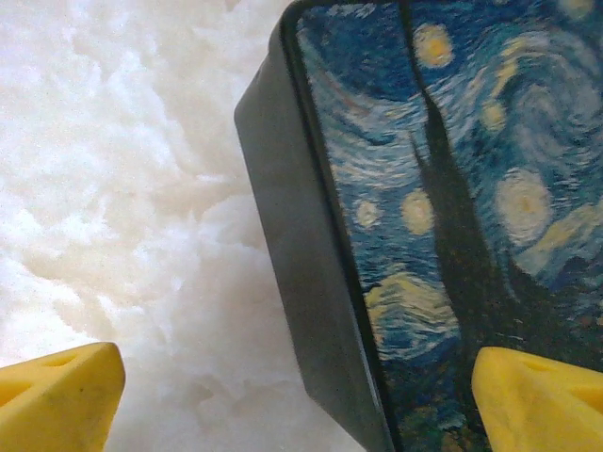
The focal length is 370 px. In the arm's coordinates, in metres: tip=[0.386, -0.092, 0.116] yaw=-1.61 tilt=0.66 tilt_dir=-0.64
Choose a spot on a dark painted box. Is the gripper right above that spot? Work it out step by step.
Dark painted box: at (421, 137)
Where the gripper would land: (216, 309)
Gap right in the picture ≈ 0.054 m
Gap up in the picture ≈ 0.071 m
Picture right, in the arm's axes = (cos(yaw), sin(yaw)) = (cos(-1.61), sin(-1.61)) = (-0.039, -0.999)
Picture up, in the arm's axes = (-sin(yaw), cos(yaw)) = (0.999, -0.039)
Move = gap right · picture right + gap up · picture up = 0.054 · (-0.039, -0.999) + 0.071 · (0.999, -0.039) = (0.069, -0.057) m
Target = tip + move = (0.386, -0.092) + (0.069, -0.057) = (0.455, -0.149) m
Length of the move = √(0.069² + (-0.057)²) = 0.089 m
Lined up (within 0.02 m)? 0.089 ≥ 0.02, so no
